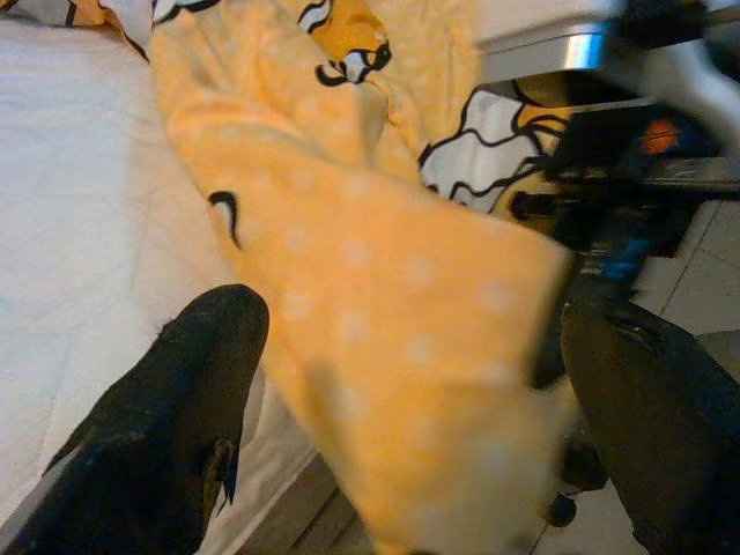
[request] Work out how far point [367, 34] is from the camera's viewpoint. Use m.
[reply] approx. 0.402 meters
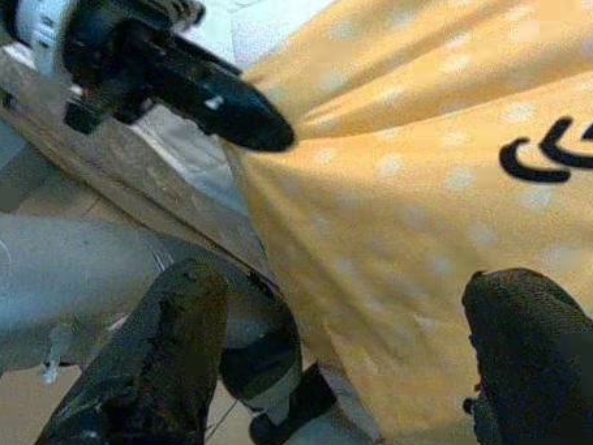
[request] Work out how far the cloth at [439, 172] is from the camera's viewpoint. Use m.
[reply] approx. 0.243 meters
